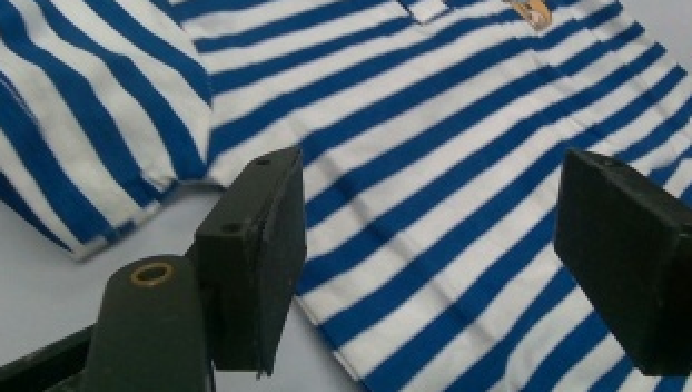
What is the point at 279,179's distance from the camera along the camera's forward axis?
9.1 centimetres

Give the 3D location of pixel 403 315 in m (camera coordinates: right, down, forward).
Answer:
(0.019, 0.039, 0.160)

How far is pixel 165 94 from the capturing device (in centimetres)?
17.0

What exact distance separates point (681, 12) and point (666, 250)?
34.9cm

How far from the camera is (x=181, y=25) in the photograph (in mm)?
188

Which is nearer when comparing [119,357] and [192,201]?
[119,357]

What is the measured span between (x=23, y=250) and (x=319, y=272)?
83mm

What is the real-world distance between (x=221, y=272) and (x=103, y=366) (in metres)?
0.021

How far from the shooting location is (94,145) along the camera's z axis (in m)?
0.156

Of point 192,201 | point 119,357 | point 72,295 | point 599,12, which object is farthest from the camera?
point 599,12

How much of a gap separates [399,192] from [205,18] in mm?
102

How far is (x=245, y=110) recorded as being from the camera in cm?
17.9

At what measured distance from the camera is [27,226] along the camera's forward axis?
0.142 metres

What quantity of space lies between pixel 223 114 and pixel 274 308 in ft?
0.353

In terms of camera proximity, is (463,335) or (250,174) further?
(463,335)

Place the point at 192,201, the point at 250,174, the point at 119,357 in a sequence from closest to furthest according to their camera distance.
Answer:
the point at 119,357 → the point at 250,174 → the point at 192,201

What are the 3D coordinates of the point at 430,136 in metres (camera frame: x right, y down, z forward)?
(0.035, -0.024, 0.196)

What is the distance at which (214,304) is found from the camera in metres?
0.074

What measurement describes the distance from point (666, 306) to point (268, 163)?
0.075m

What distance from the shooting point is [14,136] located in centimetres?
14.7

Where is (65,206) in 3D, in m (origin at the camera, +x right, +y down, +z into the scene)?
(-0.081, 0.003, 0.146)

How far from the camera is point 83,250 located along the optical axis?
0.143 metres

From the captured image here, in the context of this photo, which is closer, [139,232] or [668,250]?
[668,250]
